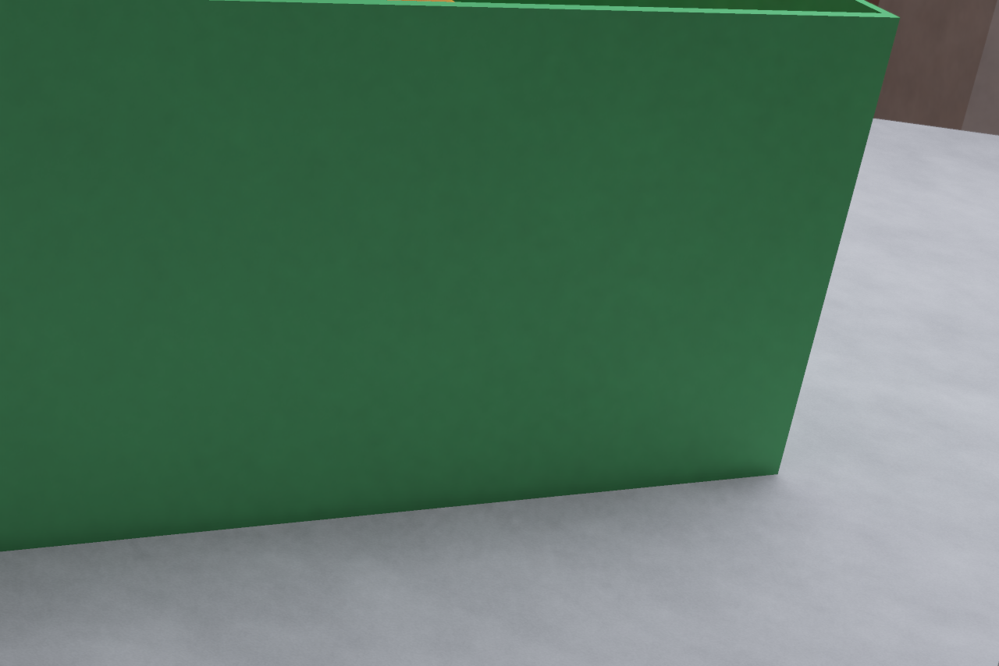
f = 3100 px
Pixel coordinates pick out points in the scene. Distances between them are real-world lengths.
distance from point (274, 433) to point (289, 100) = 11.0 centimeters
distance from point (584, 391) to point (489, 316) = 5.6 centimeters
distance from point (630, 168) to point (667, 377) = 8.5 centimeters
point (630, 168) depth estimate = 99.6 centimeters
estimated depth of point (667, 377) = 104.5 centimeters
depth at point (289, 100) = 90.4 centimeters
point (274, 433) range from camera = 95.2 centimeters
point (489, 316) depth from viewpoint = 98.6 centimeters
